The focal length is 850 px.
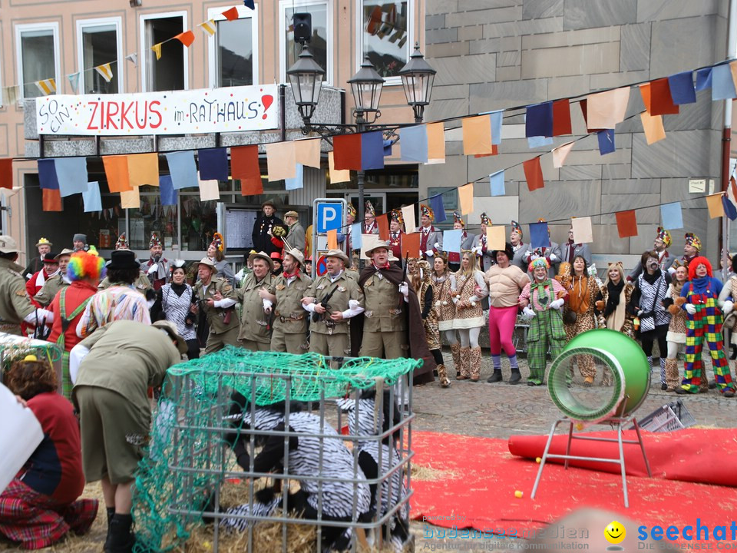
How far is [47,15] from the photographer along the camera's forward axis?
19.4 m

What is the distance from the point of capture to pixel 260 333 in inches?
396

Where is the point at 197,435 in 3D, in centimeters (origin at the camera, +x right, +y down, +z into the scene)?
(-93, 86, 461)

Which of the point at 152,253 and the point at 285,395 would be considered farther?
the point at 152,253

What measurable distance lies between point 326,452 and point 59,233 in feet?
59.0

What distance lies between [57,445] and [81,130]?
13.5 meters

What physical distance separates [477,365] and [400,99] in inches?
289

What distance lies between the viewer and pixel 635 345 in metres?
6.20

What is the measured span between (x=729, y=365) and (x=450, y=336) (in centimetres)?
394

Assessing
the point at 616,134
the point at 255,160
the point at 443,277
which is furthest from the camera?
the point at 616,134

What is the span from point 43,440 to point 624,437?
4.53 m

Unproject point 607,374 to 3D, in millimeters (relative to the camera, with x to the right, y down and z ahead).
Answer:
(2382, 975, 8440)

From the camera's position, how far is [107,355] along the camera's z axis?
465 centimetres

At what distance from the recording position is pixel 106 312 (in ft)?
17.6

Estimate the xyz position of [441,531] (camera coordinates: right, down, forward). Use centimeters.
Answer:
(46, 159, 531)

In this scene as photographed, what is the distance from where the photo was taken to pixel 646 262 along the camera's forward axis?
1115 centimetres

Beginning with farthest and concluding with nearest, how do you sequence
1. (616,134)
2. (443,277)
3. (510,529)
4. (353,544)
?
(616,134) > (443,277) > (510,529) > (353,544)

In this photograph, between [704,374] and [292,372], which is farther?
[704,374]

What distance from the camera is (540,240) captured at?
10729 millimetres

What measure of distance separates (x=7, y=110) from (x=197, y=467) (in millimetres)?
17365

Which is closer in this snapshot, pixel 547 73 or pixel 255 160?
pixel 255 160

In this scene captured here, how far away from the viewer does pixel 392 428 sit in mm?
4422

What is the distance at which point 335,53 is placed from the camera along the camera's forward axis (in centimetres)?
1748
